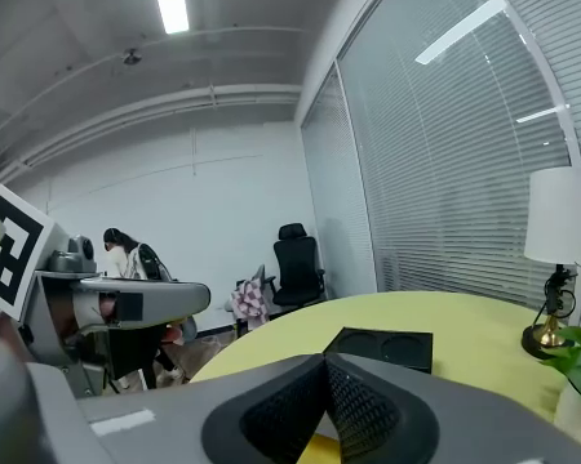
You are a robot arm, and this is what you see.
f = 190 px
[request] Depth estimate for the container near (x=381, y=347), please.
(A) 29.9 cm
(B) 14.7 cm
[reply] (A)
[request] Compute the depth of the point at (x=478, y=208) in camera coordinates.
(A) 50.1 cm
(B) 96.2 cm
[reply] (A)
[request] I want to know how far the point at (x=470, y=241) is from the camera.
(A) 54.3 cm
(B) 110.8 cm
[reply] (A)
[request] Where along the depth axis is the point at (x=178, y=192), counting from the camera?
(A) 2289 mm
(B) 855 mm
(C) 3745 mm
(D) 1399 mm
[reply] (A)
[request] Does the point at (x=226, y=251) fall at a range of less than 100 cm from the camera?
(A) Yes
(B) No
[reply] (B)
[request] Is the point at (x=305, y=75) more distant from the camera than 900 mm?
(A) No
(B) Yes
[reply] (B)
